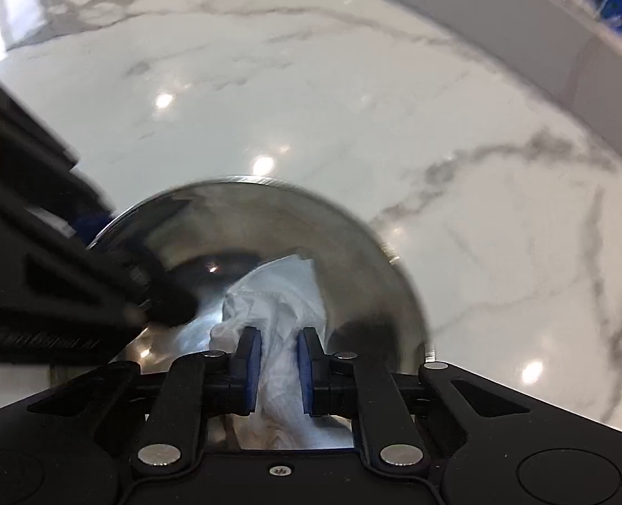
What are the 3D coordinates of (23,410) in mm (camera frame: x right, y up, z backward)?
(-52, -30, -58)

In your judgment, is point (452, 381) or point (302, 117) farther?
point (302, 117)

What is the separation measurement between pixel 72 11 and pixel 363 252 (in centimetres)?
36.1

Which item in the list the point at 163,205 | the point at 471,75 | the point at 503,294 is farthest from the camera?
the point at 471,75

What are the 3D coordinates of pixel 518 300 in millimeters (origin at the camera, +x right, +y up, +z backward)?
(132, -31, -239)

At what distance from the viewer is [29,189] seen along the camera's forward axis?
11.6 centimetres

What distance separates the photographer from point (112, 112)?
0.244m

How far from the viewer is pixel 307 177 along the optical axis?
24.9 centimetres

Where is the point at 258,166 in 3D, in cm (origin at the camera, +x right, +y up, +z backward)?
(-3.2, 5.2, -24.5)

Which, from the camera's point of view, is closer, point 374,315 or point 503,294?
point 374,315

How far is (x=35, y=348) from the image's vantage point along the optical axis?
0.238 ft

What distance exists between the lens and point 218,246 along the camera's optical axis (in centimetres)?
15.2

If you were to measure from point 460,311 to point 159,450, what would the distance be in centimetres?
20.4

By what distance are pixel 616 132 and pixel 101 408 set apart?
4.751 feet

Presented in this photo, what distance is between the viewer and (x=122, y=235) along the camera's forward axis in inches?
5.21

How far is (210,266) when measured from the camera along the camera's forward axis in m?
0.152

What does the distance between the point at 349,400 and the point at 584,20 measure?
52.16 inches

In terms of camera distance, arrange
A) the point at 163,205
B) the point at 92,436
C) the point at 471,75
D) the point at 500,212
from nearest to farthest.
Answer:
the point at 92,436 → the point at 163,205 → the point at 500,212 → the point at 471,75

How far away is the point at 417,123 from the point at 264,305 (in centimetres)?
21.5

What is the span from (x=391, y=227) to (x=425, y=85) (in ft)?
0.511

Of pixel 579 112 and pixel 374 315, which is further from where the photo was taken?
pixel 579 112

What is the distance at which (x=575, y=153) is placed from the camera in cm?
33.3

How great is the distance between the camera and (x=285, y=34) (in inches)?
12.51
